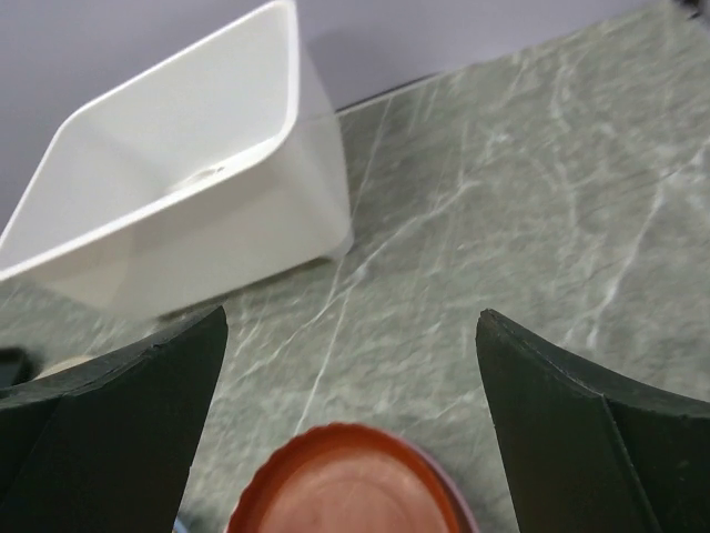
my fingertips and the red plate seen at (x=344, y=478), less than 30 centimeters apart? yes
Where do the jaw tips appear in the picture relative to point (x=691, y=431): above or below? above
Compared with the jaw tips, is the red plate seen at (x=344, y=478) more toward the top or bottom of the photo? bottom
